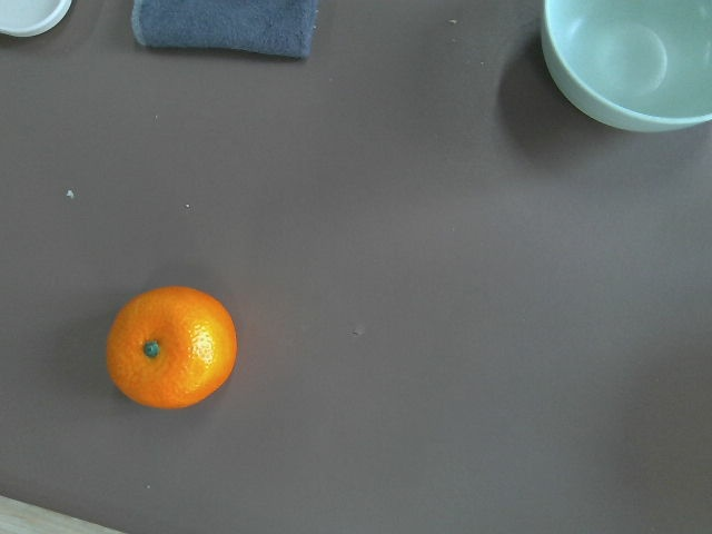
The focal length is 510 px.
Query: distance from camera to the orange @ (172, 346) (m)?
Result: The orange @ (172, 346) sits about 0.282 m away.
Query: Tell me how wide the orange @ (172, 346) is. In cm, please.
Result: I'd say 7.1 cm.
